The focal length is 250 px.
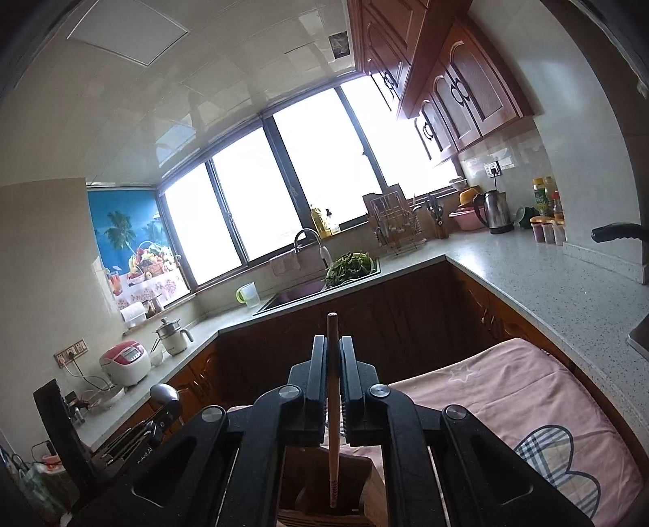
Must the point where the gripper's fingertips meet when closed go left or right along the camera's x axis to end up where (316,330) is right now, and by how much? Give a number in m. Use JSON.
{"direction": "left", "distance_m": 0.076}

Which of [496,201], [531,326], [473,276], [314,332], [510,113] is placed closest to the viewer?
[531,326]

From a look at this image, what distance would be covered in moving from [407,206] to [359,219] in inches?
18.46

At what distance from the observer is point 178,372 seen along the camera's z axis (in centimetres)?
106.5

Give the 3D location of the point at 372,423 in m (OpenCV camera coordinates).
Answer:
(0.013, 0.044, 0.067)

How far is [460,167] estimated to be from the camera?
1635 mm

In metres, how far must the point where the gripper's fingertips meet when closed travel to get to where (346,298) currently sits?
1.17

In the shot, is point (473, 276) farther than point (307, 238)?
No

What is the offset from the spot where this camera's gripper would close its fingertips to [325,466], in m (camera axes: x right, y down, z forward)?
(-0.006, 0.176, 0.095)

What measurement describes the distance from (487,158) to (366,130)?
0.98m

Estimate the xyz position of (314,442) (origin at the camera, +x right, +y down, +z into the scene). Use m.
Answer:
(-0.004, 0.049, 0.063)

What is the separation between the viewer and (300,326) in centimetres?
137.0

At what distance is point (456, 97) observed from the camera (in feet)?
2.42

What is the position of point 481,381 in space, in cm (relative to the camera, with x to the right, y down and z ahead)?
(29.9, 20.3, 39.6)

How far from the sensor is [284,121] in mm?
1803

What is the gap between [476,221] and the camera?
1.29 meters

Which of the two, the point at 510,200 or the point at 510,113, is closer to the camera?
the point at 510,113

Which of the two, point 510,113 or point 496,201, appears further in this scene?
point 496,201

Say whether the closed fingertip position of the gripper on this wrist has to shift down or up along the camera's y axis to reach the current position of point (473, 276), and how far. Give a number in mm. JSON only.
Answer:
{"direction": "up", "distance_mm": 44}

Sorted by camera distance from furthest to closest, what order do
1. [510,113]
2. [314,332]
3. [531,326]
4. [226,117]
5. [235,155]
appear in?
[235,155] → [226,117] → [314,332] → [510,113] → [531,326]

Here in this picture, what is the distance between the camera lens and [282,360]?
4.780ft

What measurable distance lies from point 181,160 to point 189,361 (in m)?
1.90

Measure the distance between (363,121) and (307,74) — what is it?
1.961 ft

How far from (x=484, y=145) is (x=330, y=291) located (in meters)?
1.30

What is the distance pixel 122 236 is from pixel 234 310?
3.940 ft

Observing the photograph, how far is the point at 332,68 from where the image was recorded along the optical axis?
143.0cm

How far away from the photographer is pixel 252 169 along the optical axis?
1949mm
